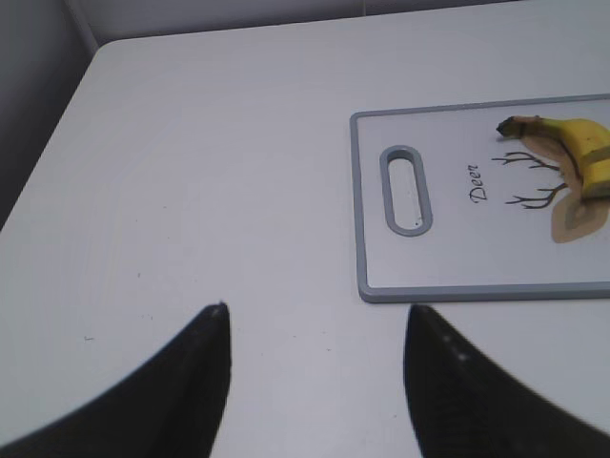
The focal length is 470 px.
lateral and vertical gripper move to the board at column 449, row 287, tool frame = right: 11 centimetres and down: 11 centimetres
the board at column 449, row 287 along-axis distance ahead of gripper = 22 centimetres
